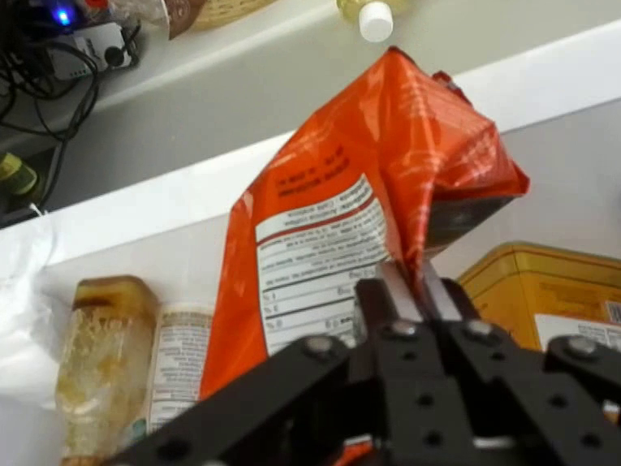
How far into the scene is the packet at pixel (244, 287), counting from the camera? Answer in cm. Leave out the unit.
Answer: 18.9
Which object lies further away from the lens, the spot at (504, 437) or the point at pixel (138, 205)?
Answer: point at pixel (138, 205)
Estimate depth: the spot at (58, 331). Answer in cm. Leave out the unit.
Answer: 34.7
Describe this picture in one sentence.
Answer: A black robot gripper is in front of a shiny orange-red bag with a white printed label, with bottles and a yellow container on a pale surface around it.
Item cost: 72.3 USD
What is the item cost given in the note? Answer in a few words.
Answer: 72.3 USD
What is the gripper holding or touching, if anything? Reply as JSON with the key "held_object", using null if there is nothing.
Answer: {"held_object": "orange-red plastic bag with a white label"}
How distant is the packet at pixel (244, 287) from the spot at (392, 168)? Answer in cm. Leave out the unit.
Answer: 6.0
